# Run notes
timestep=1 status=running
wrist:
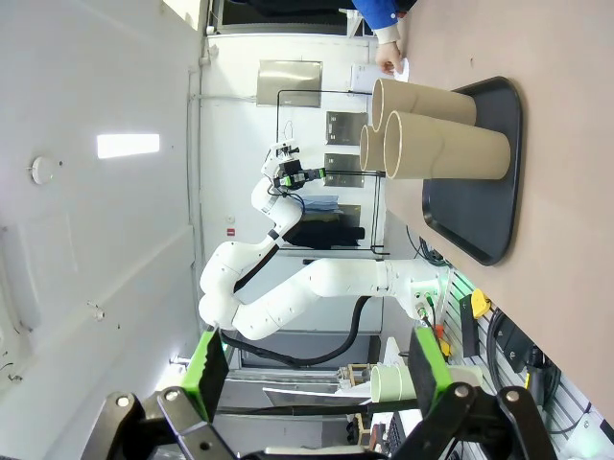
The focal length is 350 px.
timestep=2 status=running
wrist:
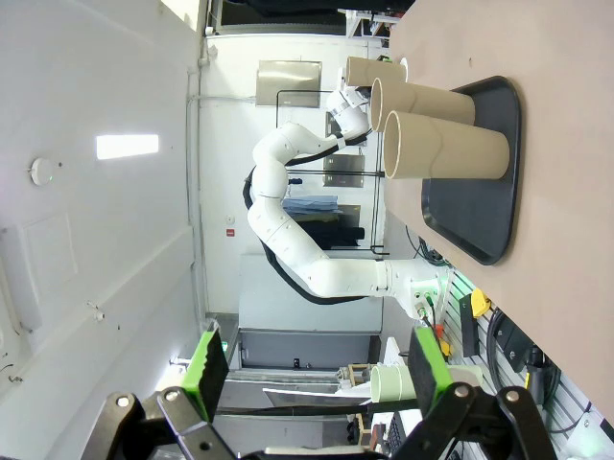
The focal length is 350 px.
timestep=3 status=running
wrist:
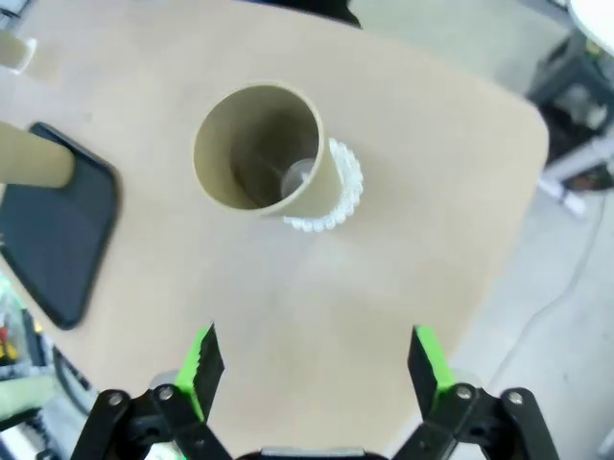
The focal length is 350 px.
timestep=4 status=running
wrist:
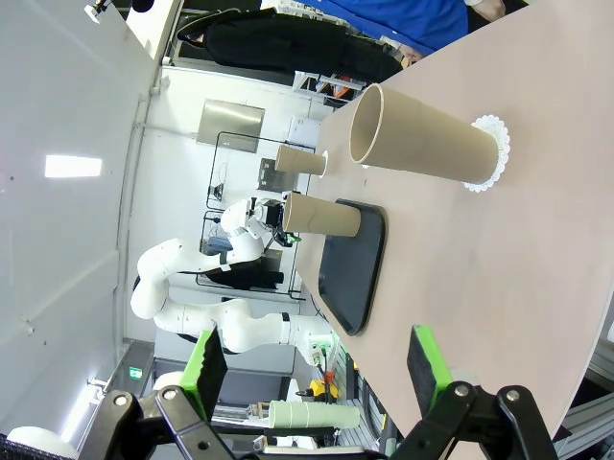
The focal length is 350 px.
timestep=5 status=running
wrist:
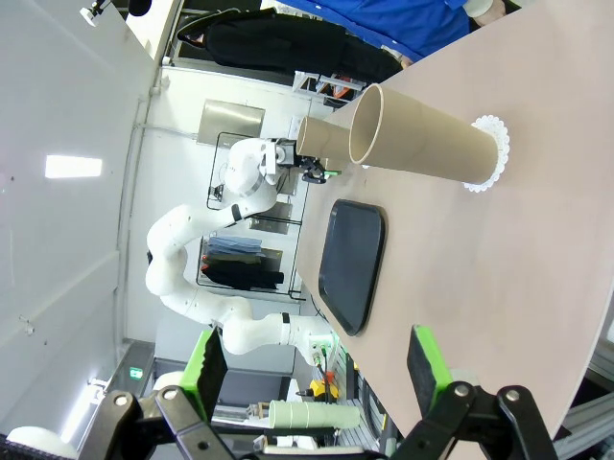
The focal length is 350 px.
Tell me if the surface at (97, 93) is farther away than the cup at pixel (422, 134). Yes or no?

Yes.

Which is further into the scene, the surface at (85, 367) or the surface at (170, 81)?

The surface at (170, 81).

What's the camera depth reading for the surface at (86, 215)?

Approximately 3.09 m.

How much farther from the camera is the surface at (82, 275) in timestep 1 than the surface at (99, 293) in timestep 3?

1.66 m.

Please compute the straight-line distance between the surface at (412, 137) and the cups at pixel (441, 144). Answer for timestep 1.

Approximately 0.04 m.

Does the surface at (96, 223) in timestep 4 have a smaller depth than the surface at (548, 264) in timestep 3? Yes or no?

No.

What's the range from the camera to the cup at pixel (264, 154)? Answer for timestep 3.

Approximately 0.31 m.

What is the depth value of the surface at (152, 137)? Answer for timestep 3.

Approximately 0.41 m.

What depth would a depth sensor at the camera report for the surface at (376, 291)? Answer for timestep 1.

Approximately 0.97 m.

